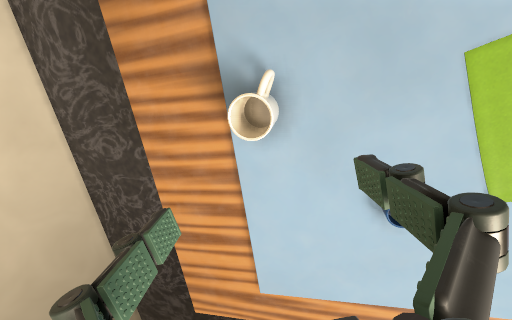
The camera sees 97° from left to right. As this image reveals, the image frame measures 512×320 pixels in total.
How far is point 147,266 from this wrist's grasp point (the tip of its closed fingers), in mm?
84

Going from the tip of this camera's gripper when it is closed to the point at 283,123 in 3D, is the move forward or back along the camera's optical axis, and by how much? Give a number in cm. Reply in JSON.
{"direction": "forward", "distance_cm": 21.9}

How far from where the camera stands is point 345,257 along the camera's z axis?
44.8cm

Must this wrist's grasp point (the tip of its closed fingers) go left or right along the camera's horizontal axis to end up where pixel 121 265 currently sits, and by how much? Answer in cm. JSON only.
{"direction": "left", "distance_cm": 7.3}

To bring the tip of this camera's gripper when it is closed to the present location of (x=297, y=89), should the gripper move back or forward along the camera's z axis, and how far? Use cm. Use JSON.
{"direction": "forward", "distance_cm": 19.5}

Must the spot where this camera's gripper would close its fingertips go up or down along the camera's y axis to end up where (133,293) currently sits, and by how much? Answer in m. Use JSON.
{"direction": "down", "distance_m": 0.040}

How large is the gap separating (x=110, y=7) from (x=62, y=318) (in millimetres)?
491

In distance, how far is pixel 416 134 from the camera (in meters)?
0.344

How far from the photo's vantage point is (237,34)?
356 millimetres

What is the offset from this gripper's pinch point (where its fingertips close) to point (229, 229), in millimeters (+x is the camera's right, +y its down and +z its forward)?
(-65, 129, 341)

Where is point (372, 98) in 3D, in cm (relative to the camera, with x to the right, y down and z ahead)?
(17.7, -9.3, 34.2)

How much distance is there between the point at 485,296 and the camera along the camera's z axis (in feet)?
0.200

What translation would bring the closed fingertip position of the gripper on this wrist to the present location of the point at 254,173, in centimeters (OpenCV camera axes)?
(-0.8, -0.2, 26.4)

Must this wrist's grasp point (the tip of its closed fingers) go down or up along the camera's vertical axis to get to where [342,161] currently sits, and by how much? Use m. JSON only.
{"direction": "up", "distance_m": 0.026}

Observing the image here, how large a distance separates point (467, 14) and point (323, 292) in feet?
1.737

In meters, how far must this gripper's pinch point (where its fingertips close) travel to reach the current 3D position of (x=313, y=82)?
0.253

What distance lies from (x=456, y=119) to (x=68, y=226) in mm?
2029

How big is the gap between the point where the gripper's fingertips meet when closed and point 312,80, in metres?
0.254

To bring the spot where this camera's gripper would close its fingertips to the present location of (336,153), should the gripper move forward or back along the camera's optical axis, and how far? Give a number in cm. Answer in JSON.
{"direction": "forward", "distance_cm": 21.5}

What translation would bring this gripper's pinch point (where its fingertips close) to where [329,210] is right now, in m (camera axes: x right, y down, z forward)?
(0.133, 0.066, 0.254)
